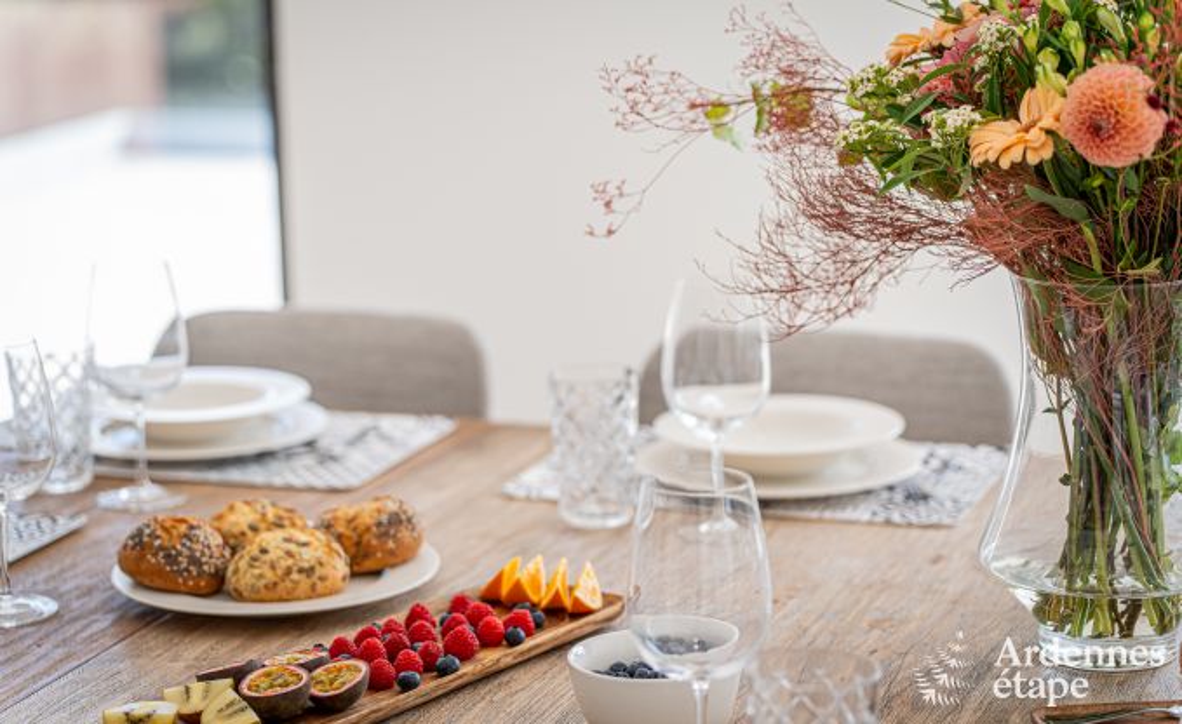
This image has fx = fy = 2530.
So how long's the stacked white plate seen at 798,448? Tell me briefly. close to 26 centimeters
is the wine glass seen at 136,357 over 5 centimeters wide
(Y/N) Y
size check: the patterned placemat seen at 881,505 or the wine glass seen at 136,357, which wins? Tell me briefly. The patterned placemat is the bigger object.
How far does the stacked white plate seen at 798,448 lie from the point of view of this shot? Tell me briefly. Close to 231 centimeters.
